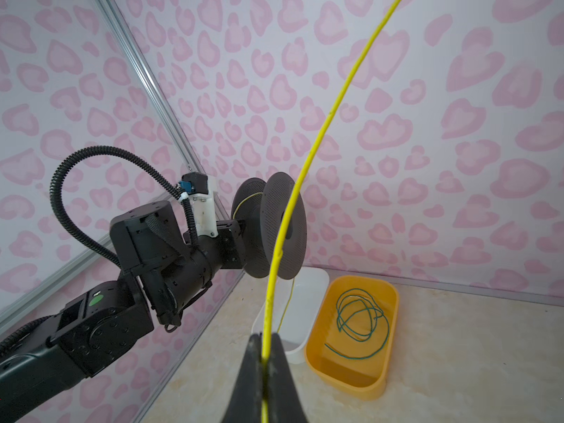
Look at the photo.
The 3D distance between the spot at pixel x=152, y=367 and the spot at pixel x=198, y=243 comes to 61.9cm.
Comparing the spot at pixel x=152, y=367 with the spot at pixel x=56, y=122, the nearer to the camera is the spot at pixel x=56, y=122.
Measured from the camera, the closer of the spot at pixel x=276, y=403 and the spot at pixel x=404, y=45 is the spot at pixel x=276, y=403.
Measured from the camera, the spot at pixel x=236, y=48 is 54.8cm away.
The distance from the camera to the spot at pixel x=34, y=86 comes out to 50.2cm.
